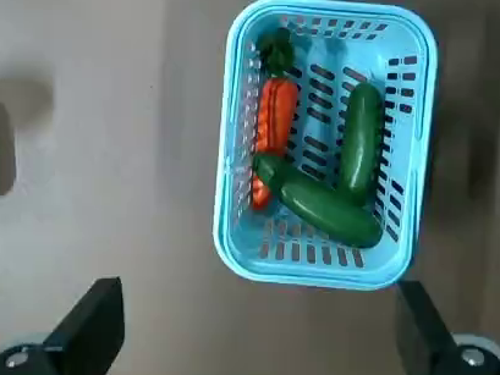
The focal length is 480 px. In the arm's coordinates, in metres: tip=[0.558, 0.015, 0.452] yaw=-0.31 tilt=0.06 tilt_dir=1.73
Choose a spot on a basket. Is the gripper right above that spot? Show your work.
Basket: pixel (328, 9)
Going straight down, the gripper lands at: (292, 139)
Gap right in the picture ≈ 0.039 m
Gap up in the picture ≈ 0.138 m
Picture right, in the arm's axes = (cos(yaw), sin(yaw)) = (cos(-0.31), sin(-0.31)) = (0.952, -0.305)
Picture up, in the arm's axes = (-sin(yaw), cos(yaw)) = (0.305, 0.952)
Move = gap right × picture right + gap up × picture up = 0.039 × (0.952, -0.305) + 0.138 × (0.305, 0.952) = (0.079, 0.119) m
New position = tip + move = (0.558, 0.015) + (0.079, 0.119) = (0.637, 0.134) m
Distance to move = √(0.079² + 0.119²) = 0.143 m
Lined up (within 0.02 m)? 0.143 ≥ 0.02, so no
